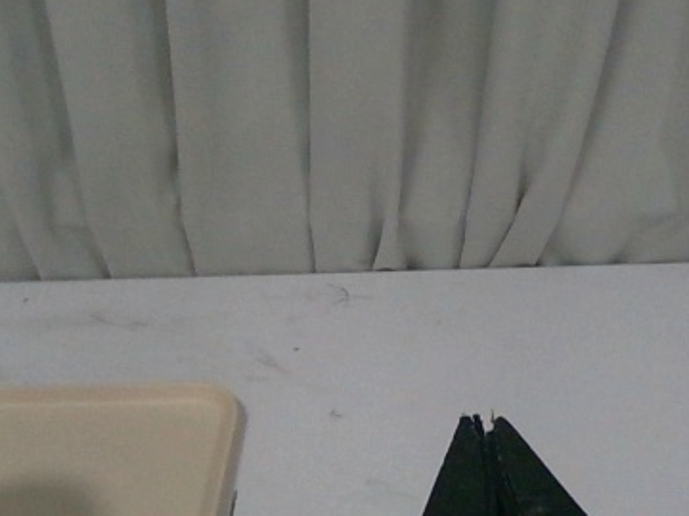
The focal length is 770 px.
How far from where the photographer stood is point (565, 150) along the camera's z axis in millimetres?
551

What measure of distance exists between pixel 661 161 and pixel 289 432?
34.3 centimetres

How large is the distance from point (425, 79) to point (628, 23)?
0.143m

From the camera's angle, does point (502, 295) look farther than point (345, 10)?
Yes

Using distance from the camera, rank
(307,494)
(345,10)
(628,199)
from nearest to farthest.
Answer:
(307,494) < (345,10) < (628,199)

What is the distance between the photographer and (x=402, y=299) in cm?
61.1

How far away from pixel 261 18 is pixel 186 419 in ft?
0.882

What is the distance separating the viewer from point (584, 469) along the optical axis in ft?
1.462

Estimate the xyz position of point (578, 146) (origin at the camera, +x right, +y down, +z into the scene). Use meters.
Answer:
(0.172, -0.082, 0.550)

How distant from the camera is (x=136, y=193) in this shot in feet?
1.947

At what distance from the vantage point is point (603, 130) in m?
0.555

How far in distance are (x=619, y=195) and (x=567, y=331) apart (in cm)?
11.7

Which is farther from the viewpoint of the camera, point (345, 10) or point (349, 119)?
point (349, 119)

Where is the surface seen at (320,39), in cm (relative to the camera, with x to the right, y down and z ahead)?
(-1.5, -14.5, 50.5)

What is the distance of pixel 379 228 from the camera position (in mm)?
614

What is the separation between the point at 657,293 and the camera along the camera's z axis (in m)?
0.601

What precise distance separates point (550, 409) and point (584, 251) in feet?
0.621

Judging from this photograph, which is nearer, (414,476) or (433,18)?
(414,476)

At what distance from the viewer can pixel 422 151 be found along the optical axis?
1.877ft

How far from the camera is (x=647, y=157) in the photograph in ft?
1.858

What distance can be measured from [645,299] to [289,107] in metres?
0.315

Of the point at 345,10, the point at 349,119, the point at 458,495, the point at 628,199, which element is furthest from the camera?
the point at 628,199

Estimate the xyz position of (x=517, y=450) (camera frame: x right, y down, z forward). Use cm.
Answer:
(2.0, 2.2, 8.7)
